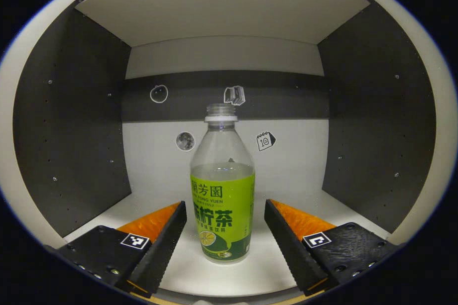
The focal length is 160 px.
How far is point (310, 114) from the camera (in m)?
0.308
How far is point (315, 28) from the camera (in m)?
0.228
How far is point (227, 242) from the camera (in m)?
0.119
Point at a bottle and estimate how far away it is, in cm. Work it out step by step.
Pixel: (222, 167)
Edges: (190, 183), (254, 183)
Apparent size = 254 - 190 = 64 px
Actual size ≈ 5.2 cm
Depth = focal length · actual size / apparent size = 160 · 5.2 / 64 = 13.0 cm
